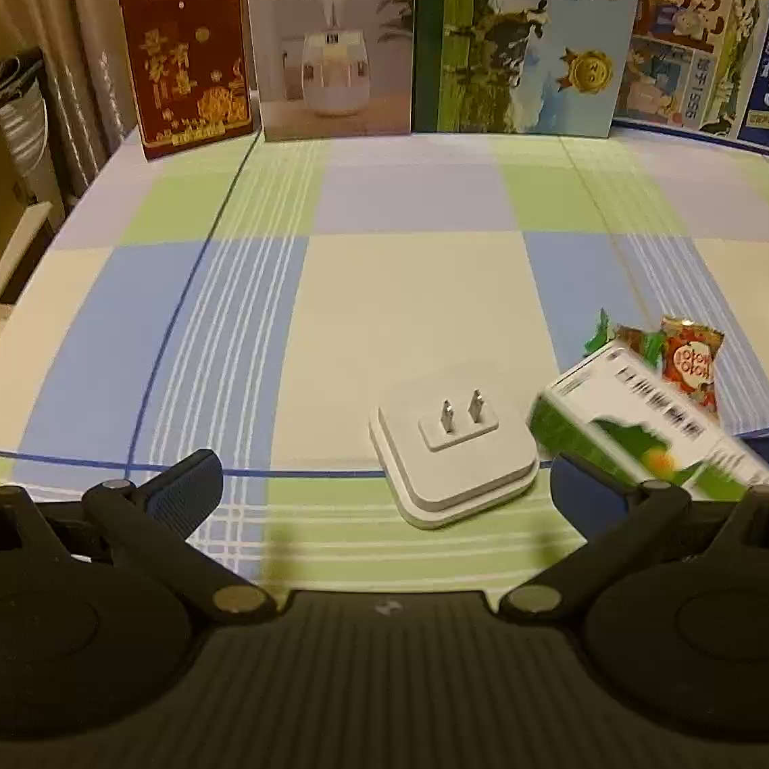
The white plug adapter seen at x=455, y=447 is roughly 6.2 cm across.
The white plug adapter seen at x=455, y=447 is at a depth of 20.5 cm.
